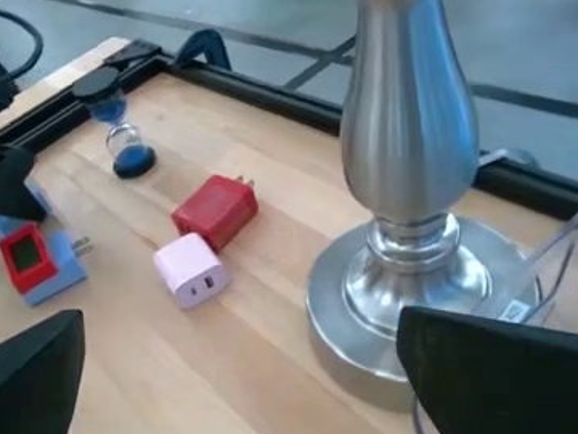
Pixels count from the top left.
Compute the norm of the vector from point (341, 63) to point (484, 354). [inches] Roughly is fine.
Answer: 90 inches
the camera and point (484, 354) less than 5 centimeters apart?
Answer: no
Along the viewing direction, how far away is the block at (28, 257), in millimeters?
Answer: 392 millimeters
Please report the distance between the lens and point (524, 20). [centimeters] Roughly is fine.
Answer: 225 centimeters
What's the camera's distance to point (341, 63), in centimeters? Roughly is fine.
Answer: 226 centimeters
